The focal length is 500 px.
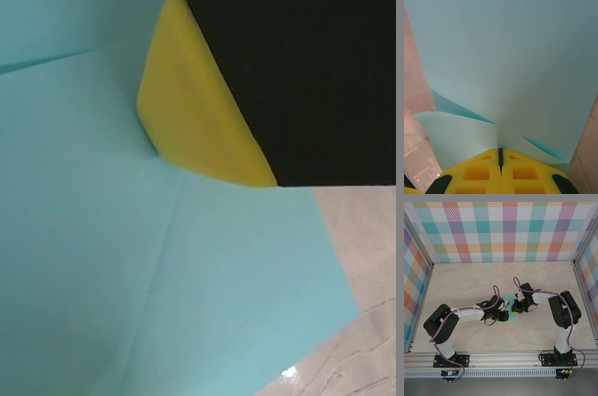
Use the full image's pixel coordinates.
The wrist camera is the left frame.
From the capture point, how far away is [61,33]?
4.30 inches

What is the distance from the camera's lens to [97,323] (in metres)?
0.108

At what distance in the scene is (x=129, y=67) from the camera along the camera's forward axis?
0.115m

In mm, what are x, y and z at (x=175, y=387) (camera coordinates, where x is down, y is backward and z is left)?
(45, -115, 5)

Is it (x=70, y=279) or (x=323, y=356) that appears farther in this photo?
(x=323, y=356)

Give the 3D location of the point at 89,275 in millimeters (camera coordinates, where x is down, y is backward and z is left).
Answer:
(17, -108, 24)

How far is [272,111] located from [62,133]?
0.167 feet

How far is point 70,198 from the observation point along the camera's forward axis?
108 millimetres

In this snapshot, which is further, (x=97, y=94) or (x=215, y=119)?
(x=97, y=94)

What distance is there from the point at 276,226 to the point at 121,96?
0.166ft

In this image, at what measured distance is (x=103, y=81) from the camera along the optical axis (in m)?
0.112

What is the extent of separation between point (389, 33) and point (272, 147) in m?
0.024

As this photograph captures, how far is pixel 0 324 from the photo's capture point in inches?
3.93

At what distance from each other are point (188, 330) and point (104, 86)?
0.194 ft

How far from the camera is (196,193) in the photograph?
12.0 cm

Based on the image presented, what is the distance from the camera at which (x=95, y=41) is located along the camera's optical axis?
0.369ft

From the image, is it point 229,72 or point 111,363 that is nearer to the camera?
point 229,72

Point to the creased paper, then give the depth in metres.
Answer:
(76, 266), 0.107 metres
